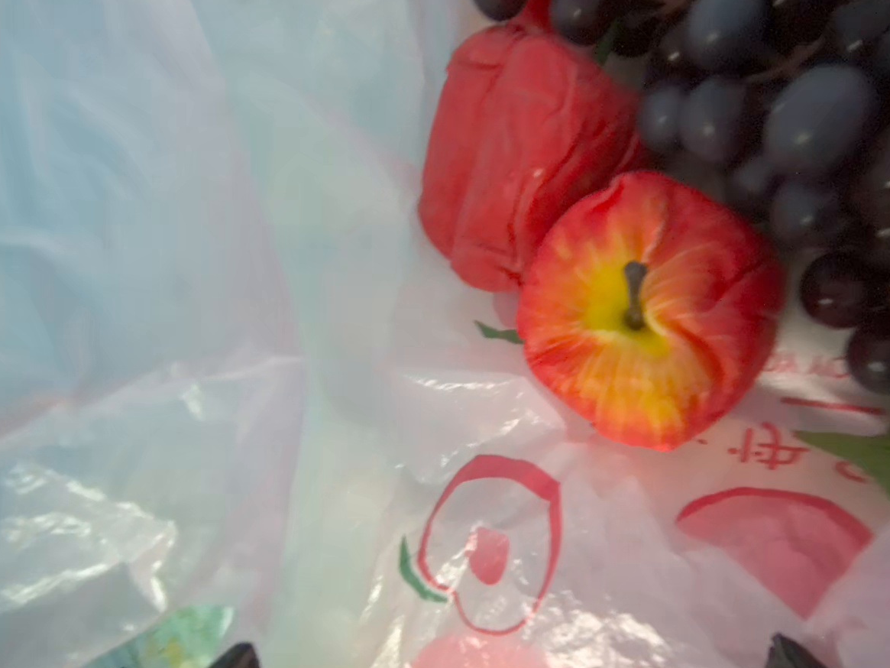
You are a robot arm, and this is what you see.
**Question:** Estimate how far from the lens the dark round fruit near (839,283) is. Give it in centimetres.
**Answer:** 12.3 centimetres

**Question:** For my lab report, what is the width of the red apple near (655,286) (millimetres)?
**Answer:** 58 millimetres

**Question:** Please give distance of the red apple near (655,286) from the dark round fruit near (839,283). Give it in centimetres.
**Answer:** 4.6 centimetres

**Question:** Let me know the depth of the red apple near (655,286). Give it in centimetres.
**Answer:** 11.6 centimetres

